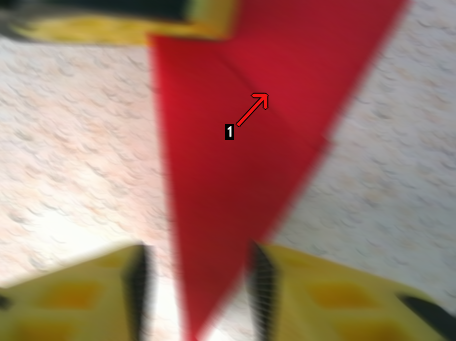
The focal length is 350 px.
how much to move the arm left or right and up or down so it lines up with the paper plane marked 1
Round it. Right 3 cm and up 2 cm.
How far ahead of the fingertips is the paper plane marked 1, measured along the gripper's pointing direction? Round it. 6 cm.
